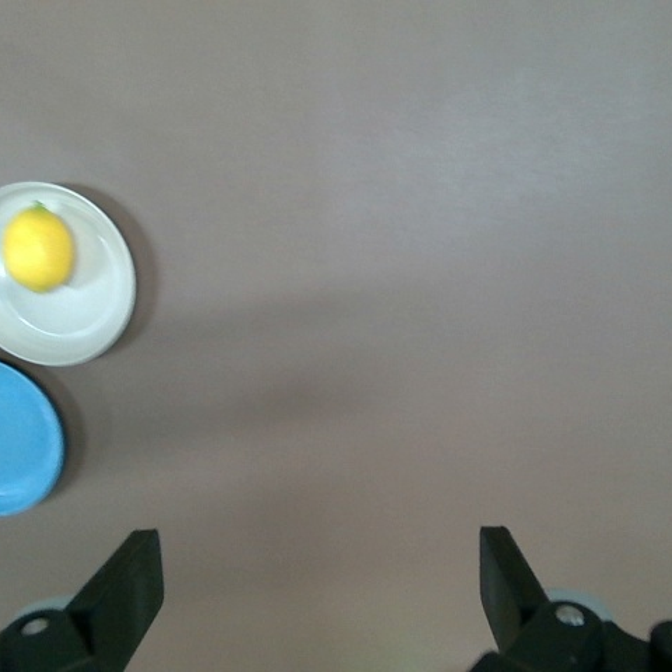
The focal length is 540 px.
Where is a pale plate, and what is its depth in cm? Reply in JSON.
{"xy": [66, 325], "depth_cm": 59.9}
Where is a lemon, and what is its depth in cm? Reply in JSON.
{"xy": [38, 244], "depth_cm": 53.4}
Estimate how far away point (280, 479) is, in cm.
62.9
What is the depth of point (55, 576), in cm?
67.1
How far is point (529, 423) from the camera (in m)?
0.60
